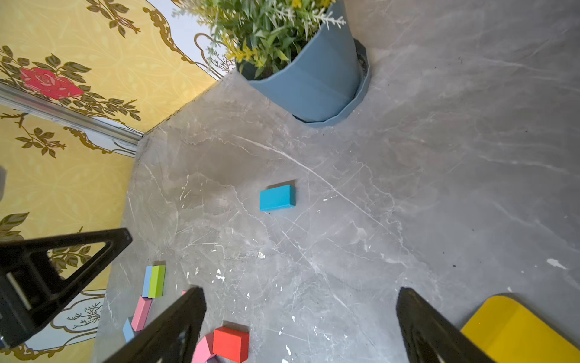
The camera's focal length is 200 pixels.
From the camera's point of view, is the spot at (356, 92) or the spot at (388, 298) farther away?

The spot at (356, 92).

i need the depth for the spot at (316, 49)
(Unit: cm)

19.3 cm.

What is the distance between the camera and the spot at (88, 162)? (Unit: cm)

62.8 cm.

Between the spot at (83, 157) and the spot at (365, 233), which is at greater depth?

The spot at (83, 157).

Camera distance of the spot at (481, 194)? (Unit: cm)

19.6 cm.

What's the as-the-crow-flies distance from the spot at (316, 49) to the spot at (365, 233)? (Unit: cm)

19.2 cm.

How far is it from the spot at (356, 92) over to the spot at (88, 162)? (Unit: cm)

80.4 cm.

